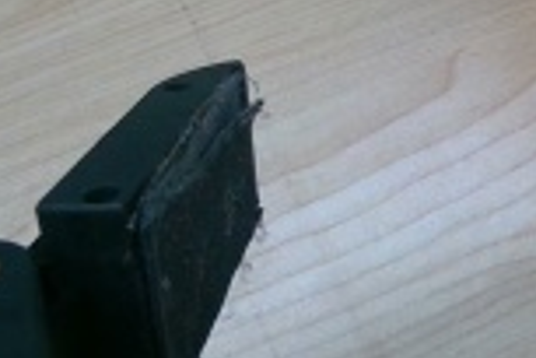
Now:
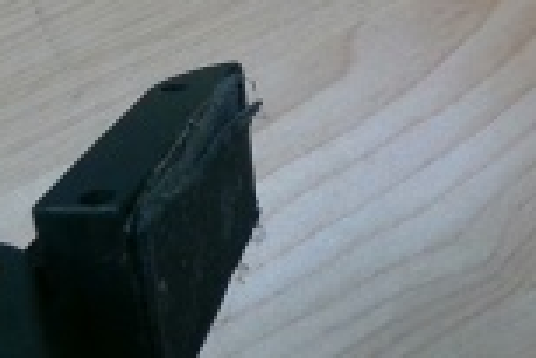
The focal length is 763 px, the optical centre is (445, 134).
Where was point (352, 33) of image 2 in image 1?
[454, 57]
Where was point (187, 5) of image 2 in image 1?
[316, 25]
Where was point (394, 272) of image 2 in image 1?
[487, 250]
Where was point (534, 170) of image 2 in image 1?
out of view
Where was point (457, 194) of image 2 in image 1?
out of view
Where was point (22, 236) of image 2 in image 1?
hidden
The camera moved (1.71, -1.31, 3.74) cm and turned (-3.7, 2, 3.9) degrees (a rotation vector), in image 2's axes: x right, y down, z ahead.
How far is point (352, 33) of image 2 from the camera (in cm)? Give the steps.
In image 1: (454, 57)
Lens distortion: small
Corrected for the turn = (454, 57) rotated by (3.7, -2, -3.9) degrees = (420, 7)
Parallax in x = 420 - 352 = 68 px
Pixels from centre = 420 - 445 = -25 px
Depth = (focal length × move right - pixels from centre × move ahead) / parallax = (763 × 1.71 - (-25) × 3.74) / 68 = (1304.73 - (-93.5)) / 68 = 1398.23 / 68 = 20.6 cm
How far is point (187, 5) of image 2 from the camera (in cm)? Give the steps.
In image 1: (316, 25)
Lens distortion: small
Corrected for the turn = (316, 25) rotated by (3.7, -2, -3.9) degrees = (278, -17)
Parallax in x = 278 - 187 = 91 px
Pixels from centre = 278 - 445 = -167 px
Depth = (focal length × move right - pixels from centre × move ahead) / parallax = (763 × 1.71 - (-167) × 3.74) / 91 = (1304.73 - (-624.58)) / 91 = 1929.31 / 91 = 21.2 cm
